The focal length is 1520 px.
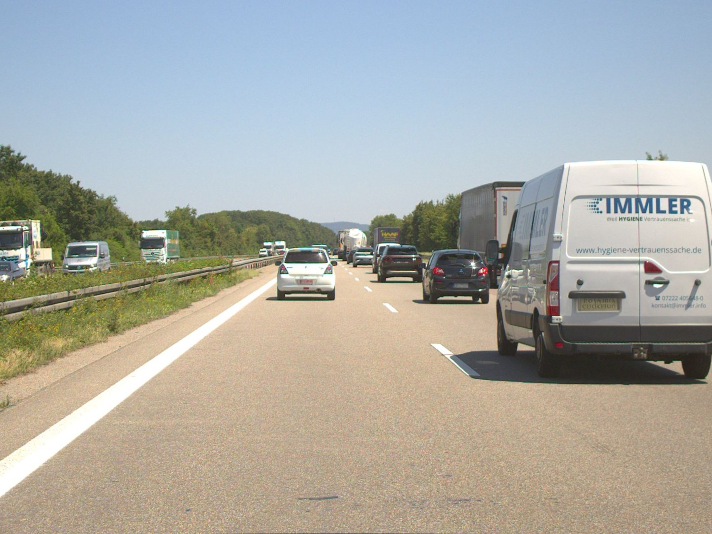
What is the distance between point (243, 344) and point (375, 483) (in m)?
13.0

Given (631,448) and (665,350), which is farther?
(665,350)

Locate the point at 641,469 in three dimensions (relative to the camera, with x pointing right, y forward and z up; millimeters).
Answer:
(1923, 10314, -1354)

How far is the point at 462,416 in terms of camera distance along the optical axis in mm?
13316

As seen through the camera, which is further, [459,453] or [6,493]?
[459,453]

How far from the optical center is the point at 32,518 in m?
8.39

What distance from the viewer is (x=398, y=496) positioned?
9.28 m

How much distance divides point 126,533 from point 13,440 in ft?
12.7

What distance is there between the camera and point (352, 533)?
7967 mm

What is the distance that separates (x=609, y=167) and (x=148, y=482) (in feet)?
25.1

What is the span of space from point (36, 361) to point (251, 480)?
31.0 ft

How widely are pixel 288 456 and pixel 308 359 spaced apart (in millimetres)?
8832

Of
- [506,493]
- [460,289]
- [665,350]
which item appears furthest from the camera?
[460,289]

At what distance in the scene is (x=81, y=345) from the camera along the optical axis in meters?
21.9

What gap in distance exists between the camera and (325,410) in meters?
13.7

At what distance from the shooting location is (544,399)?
1492 cm

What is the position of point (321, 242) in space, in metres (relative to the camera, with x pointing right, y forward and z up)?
(-0.97, 42.48, 0.67)

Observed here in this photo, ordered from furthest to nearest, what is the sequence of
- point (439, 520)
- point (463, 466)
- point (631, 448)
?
point (631, 448) > point (463, 466) > point (439, 520)

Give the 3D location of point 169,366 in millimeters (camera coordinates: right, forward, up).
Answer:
(-2293, 18744, -1221)

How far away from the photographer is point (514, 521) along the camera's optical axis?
8296 mm

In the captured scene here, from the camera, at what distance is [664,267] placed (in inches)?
619

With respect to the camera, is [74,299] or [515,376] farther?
[74,299]

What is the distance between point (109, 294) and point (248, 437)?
59.3ft
